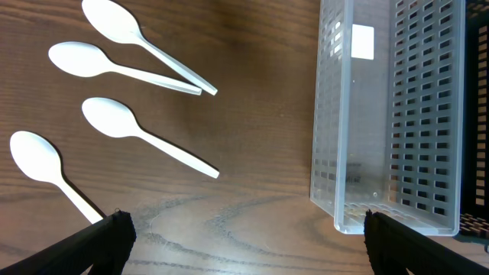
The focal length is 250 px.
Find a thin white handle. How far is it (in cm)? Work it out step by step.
Location: (173, 151)
Edges: (140, 133), (217, 175)
Span in pixels = sqrt((217 - 140)^2 + (175 - 133)^2) = 88 px
True span ≈ 9.9 cm
Depth = focal length * true span / span in pixels = 250 * 9.9 / 88 = 28.1 cm
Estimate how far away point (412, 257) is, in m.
0.069
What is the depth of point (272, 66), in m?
0.307
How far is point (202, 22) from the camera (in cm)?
29.6
